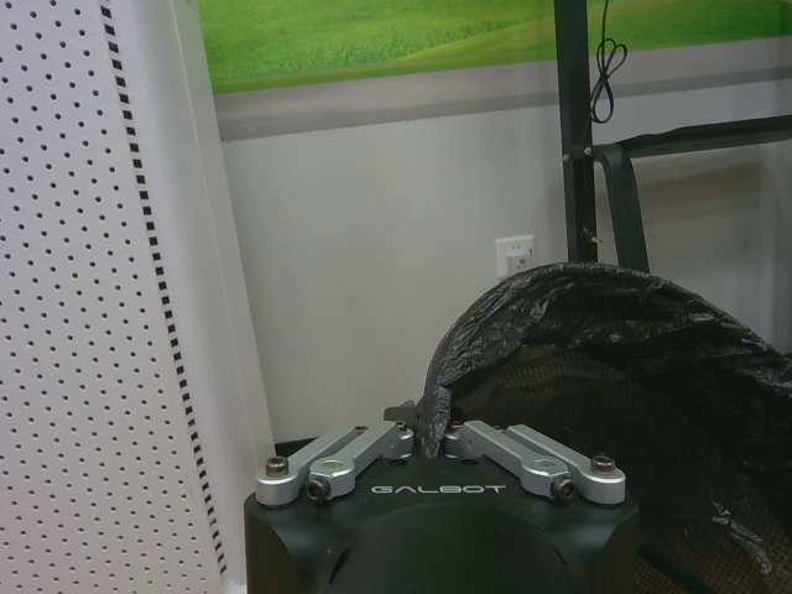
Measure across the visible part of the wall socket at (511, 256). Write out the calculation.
Real size ≈ 7.8 cm
Edges: (496, 258), (533, 255)
Size in the image = √((533 - 496)² + (258 - 255)²) = 37 px
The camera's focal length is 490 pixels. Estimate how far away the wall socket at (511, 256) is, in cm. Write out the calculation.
Distance from the camera = focal length × real size / size in the image = 490 × 7.8 / 37 = 103.3 cm
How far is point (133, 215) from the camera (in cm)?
43.6
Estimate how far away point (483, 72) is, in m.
0.959
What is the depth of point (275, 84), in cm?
92.3
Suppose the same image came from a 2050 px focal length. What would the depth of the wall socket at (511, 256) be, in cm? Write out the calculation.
Distance from the camera = focal length × real size / size in the image = 2050 × 7.8 / 37 = 432.2 cm
